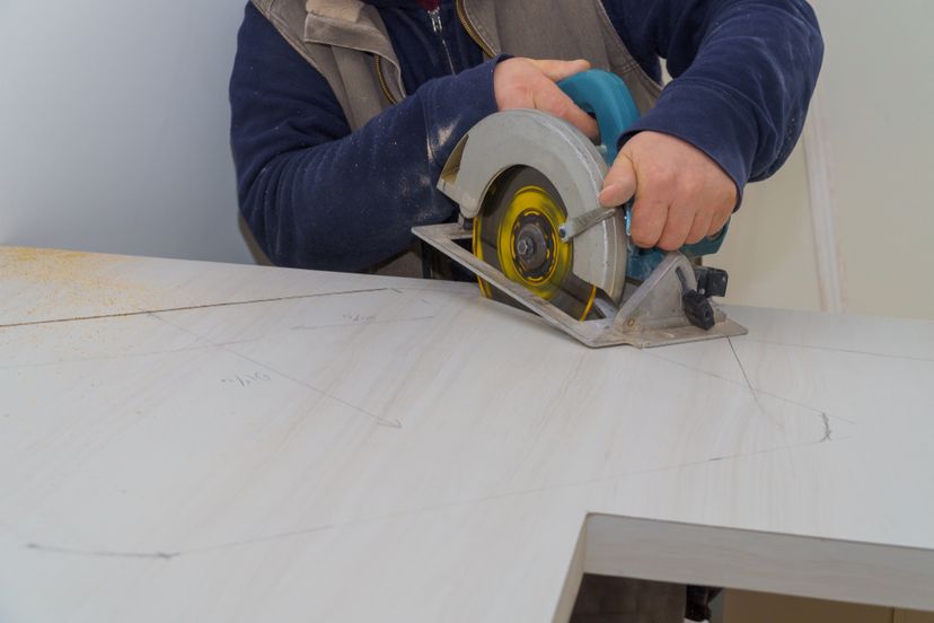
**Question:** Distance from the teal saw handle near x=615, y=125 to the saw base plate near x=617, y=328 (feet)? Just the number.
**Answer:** 0.6

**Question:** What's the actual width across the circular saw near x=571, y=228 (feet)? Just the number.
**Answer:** 0.6

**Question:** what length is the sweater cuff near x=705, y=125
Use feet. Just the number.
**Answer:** 0.3

